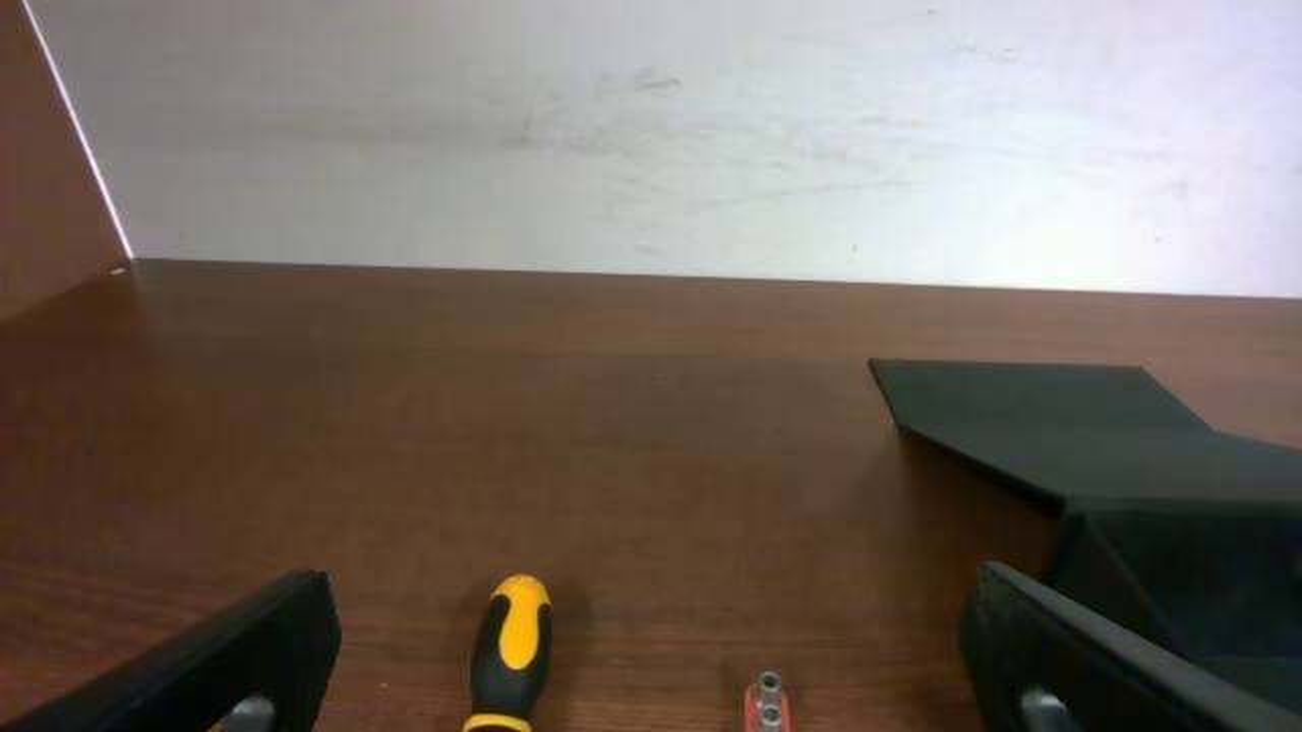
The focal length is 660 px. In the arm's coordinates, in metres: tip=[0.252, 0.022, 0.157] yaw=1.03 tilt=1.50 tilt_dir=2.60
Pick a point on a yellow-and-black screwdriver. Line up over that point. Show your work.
Yellow-and-black screwdriver: pixel (513, 641)
Going straight down, the gripper lands: below the picture
Offset right in the picture ~ -0.049 m
Offset up in the picture ~ 0.098 m
Picture right, in the arm's axes = (cos(yaw), sin(yaw)) = (cos(1.03), sin(1.03)) = (0.515, 0.857)
Picture up, in the arm's axes = (-sin(yaw), cos(yaw)) = (-0.857, 0.515)
Move = offset right * picture right + offset up * picture up = -0.049 * (0.515, 0.857) + 0.098 * (-0.857, 0.515) = (-0.109, 0.008) m
Target = tip + move = (0.252, 0.022) + (-0.109, 0.008) = (0.143, 0.030) m
Distance to move = sqrt((-0.109)**2 + 0.008**2) = 0.109 m
Lined up to begin with (within 0.02 m)? 0.109 >= 0.02, so no
